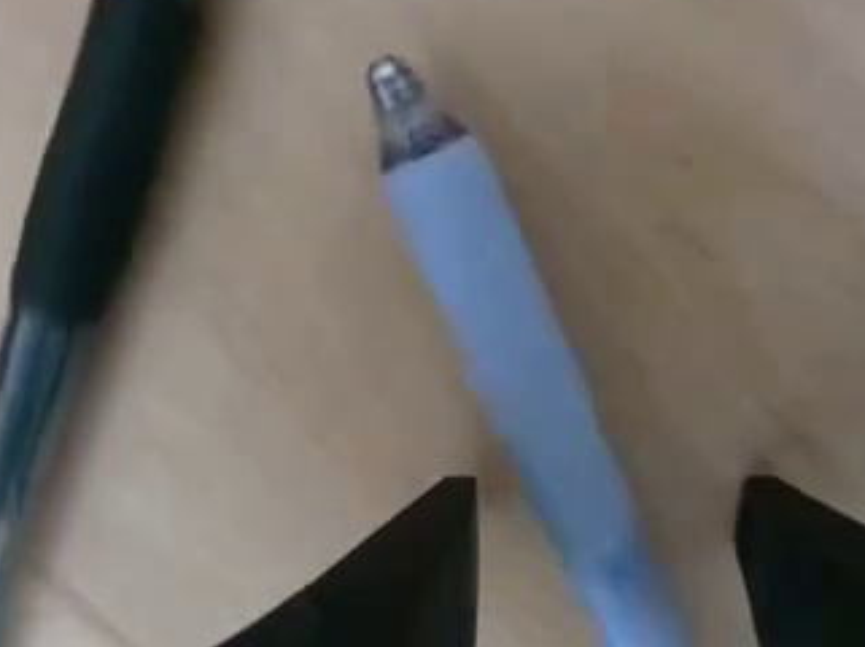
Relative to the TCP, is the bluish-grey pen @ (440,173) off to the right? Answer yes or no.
No
